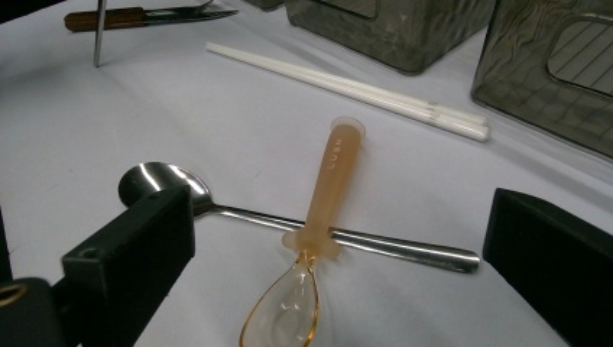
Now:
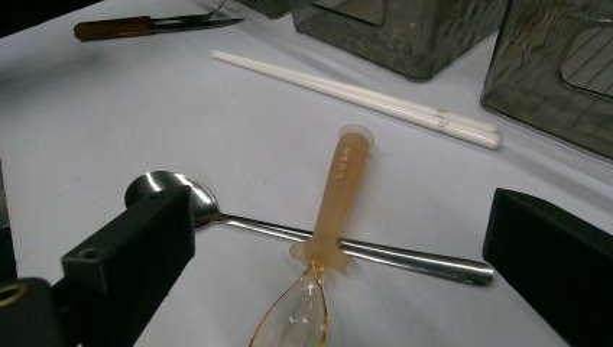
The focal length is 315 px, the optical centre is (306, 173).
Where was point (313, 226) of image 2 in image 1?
[304, 216]
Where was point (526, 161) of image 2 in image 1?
[514, 153]
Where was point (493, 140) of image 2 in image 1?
[483, 133]
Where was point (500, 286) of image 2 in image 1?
[486, 274]
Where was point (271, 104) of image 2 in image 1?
[264, 97]
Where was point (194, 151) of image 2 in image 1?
[187, 142]
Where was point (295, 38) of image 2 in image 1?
[289, 31]
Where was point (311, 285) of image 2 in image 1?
[303, 273]
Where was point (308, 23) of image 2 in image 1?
[302, 16]
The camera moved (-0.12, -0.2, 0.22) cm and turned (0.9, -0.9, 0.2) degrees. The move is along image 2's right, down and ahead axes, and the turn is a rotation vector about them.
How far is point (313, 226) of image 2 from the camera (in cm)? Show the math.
Match in image 1: (304, 216)
Lens distortion: small
Without the rotation = (304, 216) rotated by (-0.9, 0.9, -0.2) degrees = (309, 221)
Disparity in y = 221 - 226 = -5 px, too small to triangulate
Estimated depth ≈ 15.9 cm
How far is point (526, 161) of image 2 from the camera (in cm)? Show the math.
Match in image 1: (514, 153)
Lens distortion: small
Without the rotation = (514, 153) rotated by (-0.9, 0.9, -0.2) degrees = (521, 157)
Disparity in x = 521 - 526 = -5 px, too small to triangulate
Estimated depth ≈ 16.3 cm
